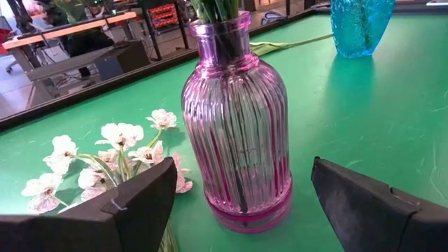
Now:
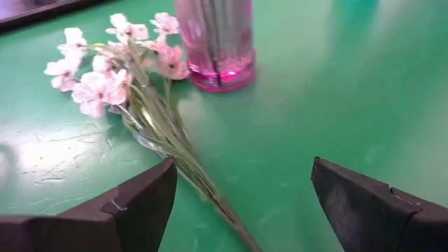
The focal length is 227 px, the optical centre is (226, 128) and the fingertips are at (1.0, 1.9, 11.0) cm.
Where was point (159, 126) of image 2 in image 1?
out of view
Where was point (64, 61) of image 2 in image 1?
[47, 175]
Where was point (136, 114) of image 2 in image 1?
out of view
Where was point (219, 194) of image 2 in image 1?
out of view
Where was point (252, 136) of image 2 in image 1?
out of view
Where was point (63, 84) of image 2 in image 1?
[42, 203]
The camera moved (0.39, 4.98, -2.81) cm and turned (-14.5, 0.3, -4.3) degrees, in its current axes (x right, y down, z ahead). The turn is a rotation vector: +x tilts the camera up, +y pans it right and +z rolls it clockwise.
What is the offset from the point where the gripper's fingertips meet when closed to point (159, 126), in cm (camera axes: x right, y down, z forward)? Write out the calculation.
Same point in image 1: out of view, so can't triangulate
Estimated depth ≈ 16.5 cm
Right of the camera = (x - centre x) × depth / focal length = (159 - 226) × 16.5 / 227 = -4.9 cm
Down from the camera = (y - centre y) × depth / focal length = (126 - 128) × 16.5 / 227 = -0.1 cm
From the fingertips = (right, down, depth) - fingertips = (-4.9, -0.1, 16.5) - (1.0, 1.9, 11.0) = (-5.9, -2.0, 5.5) cm
Between the fingers? no
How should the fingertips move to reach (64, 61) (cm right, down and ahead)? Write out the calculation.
Same point in image 1: (47, 175)
Lens distortion: small
With the camera's turn undone = (47, 175) rotated by (14.5, -0.3, 4.3) degrees = (46, 104)
Disparity in y = 104 - 61 = 43 px
Pixels from centre = 104 - 128 = -24 px
Depth = (focal length × move down - pixels from centre × move ahead) / disparity = (227 × 4.98 - (-24) × (-2.81)) / 43 = (1130.46 - 67.44) / 43 = 1063.02 / 43 = 24.7 cm
Right of the camera ≈ -17.8 cm
Down from the camera ≈ -7.4 cm
From the fingertips = (right, down, depth) - fingertips = (-17.8, -7.4, 24.7) - (1.0, 1.9, 11.0) = (-18.8, -9.3, 13.7) cm
Between the fingers? no
